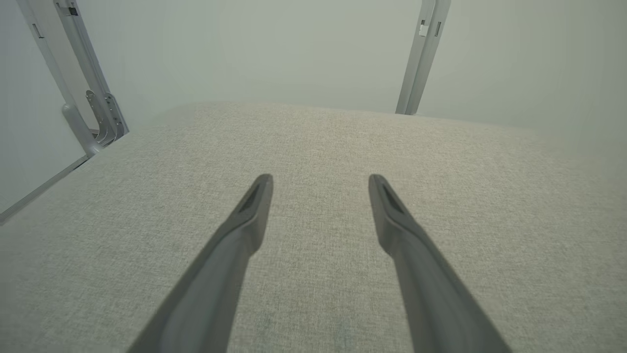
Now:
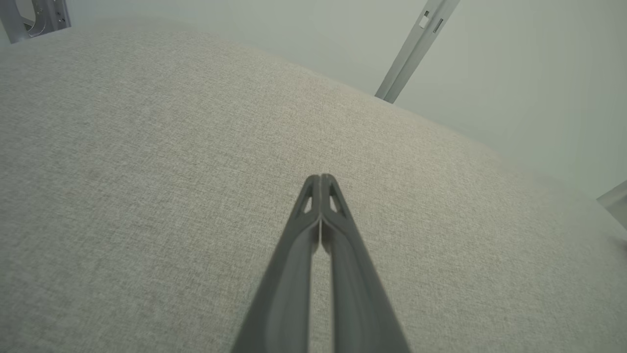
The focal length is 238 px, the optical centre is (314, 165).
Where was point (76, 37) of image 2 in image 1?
[138, 139]
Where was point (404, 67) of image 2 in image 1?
[416, 75]
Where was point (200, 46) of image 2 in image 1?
[232, 117]
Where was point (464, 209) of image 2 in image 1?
[513, 202]
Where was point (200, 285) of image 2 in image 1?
[276, 323]
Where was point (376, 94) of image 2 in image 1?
[396, 110]
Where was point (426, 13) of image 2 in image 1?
[423, 22]
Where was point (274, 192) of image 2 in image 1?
[320, 229]
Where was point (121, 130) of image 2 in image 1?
[189, 206]
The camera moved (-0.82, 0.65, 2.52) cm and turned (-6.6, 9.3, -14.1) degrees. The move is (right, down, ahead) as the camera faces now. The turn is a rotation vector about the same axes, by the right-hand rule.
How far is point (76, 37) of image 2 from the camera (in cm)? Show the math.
Same point in image 1: (138, 139)
Lens distortion: too large to triangulate
Estimated depth ≈ 26.0 cm
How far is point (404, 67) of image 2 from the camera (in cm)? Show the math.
Same point in image 1: (416, 75)
Lens distortion: small
Corrected for the turn = (416, 75) rotated by (6.6, -9.3, 14.1) degrees = (398, 72)
Disparity in x = 398 - 404 = -6 px, too small to triangulate
Estimated depth ≈ 69.0 cm
